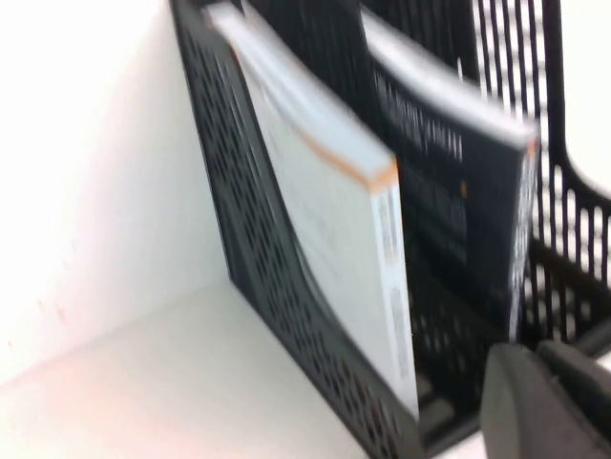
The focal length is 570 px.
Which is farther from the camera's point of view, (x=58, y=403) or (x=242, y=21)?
(x=58, y=403)

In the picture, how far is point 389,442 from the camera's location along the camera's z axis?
35.7cm

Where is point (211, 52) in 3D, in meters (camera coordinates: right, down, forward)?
(-0.054, -0.110, 0.345)

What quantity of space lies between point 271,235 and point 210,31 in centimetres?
13.4

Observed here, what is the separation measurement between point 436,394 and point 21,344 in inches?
13.05

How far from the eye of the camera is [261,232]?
0.407 metres

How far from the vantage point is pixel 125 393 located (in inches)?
18.24

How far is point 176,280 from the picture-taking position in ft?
1.710

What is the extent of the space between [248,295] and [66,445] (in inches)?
7.16

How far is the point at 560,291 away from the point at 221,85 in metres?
0.325

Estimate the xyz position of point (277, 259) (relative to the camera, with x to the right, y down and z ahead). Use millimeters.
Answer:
(-17, 16, 399)

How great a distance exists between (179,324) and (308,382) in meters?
0.133

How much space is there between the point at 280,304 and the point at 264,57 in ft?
0.655

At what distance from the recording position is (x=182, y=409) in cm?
45.0

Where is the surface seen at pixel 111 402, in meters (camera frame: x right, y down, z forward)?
(-0.150, 0.130, 0.459)

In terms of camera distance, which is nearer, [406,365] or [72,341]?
[406,365]

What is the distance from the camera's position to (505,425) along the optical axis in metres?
0.097

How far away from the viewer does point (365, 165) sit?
0.793 feet

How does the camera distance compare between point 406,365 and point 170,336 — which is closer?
point 406,365

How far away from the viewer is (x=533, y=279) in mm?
501

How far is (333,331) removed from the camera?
0.361 meters
